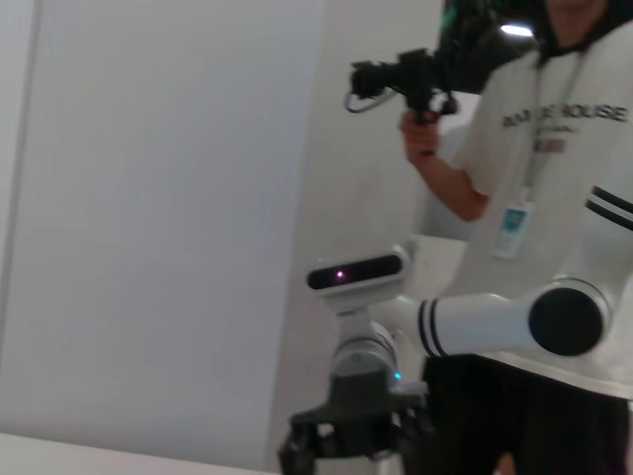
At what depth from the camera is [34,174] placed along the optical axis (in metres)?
0.832

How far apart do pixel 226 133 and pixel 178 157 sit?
0.255 feet

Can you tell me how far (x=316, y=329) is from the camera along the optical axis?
5.444ft

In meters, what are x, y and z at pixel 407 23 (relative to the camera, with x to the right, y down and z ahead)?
(0.295, -0.653, 1.825)

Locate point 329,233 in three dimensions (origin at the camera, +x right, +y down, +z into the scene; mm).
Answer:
(60, -22, 1801)

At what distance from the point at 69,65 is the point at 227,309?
402mm

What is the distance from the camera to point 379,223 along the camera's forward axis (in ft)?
5.884

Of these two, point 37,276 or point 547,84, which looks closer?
point 37,276

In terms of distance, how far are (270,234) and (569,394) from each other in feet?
1.777

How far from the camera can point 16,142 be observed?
817mm

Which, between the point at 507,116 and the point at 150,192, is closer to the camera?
the point at 150,192

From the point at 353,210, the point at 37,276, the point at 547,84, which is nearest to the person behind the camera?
the point at 37,276

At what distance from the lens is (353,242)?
179.7 cm

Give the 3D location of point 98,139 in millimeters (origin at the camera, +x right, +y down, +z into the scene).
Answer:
(-294, -141, 845)

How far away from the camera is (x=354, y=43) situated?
1827 mm

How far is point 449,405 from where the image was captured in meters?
1.105

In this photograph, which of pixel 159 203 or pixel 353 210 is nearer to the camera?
pixel 159 203

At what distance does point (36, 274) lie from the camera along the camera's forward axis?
2.733 ft

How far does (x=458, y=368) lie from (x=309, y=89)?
576 millimetres

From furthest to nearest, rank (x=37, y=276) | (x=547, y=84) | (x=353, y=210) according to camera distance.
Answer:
(x=353, y=210), (x=547, y=84), (x=37, y=276)

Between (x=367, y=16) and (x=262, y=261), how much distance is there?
120.4 centimetres

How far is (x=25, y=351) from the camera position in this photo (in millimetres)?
831

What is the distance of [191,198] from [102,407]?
1.042ft
